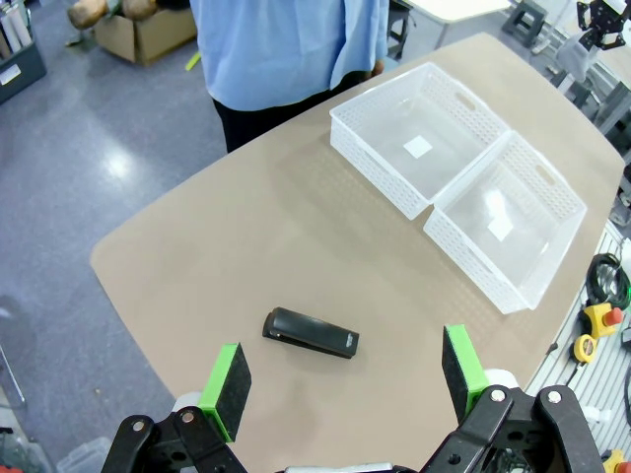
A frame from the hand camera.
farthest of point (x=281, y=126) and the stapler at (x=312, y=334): Point (x=281, y=126)
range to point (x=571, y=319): 681 mm
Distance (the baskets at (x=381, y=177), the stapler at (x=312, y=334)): 268 mm
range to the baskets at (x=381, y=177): 544 mm
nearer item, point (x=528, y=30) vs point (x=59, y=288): Point (x=59, y=288)
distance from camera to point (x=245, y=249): 498 mm
